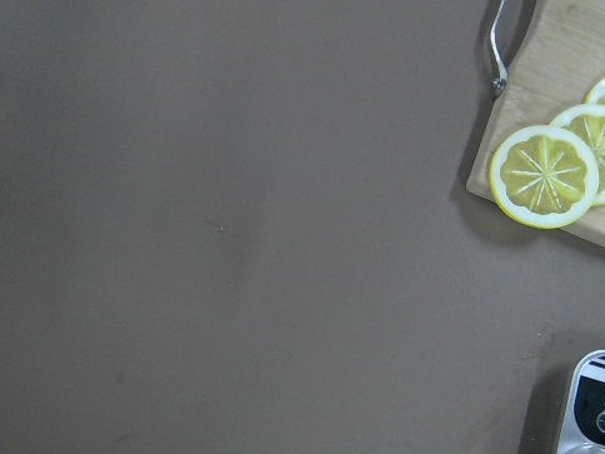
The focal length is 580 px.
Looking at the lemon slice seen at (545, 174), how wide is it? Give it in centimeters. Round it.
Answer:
My estimate is 6cm.
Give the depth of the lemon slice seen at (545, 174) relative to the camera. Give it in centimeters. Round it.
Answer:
Looks like 32cm.
